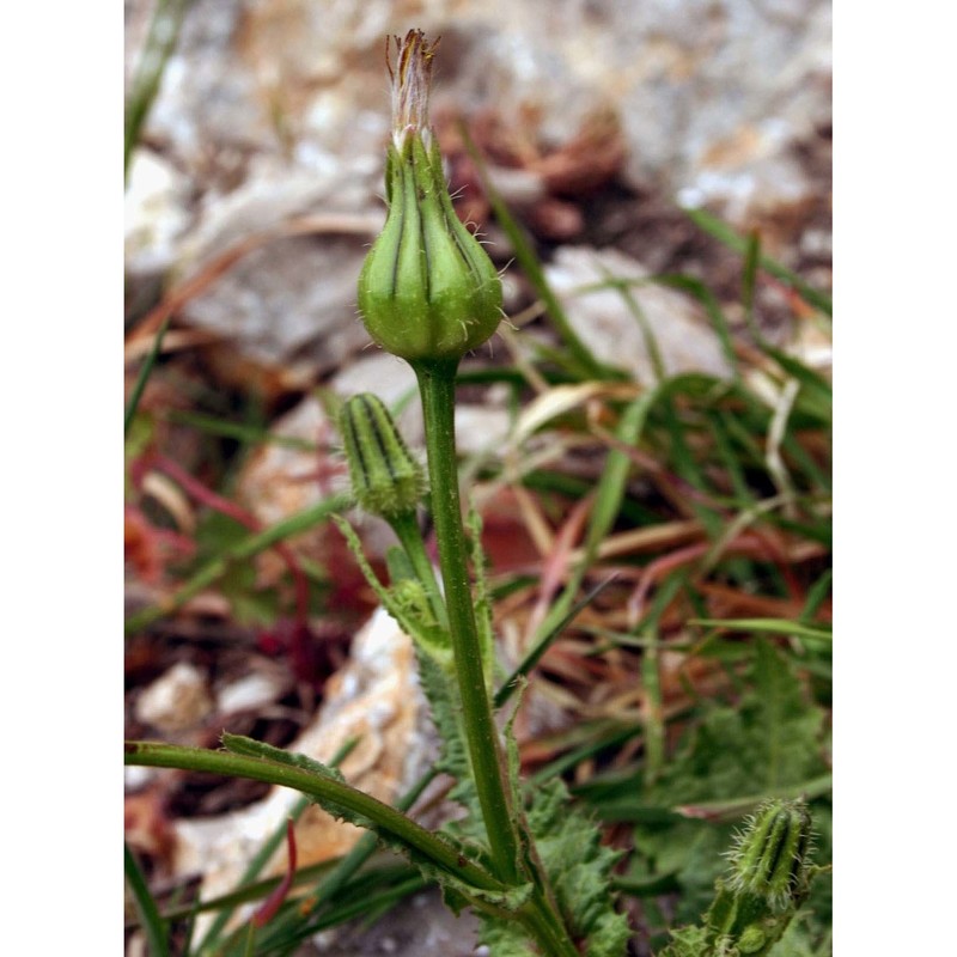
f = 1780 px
The distance of the green flower bud located at (x=424, y=238) from pixel (x=457, y=254) is about 0.1 inches.
From the viewpoint of this photo, the green flower bud located at (x=424, y=238) is 5.2 inches away.
Of the two, the green stem located at (x=463, y=619) and pixel (x=809, y=760), the farther is pixel (x=809, y=760).
Relative to the camera, the smaller bud located at (x=379, y=458) sits at a depth of 6.2 inches.
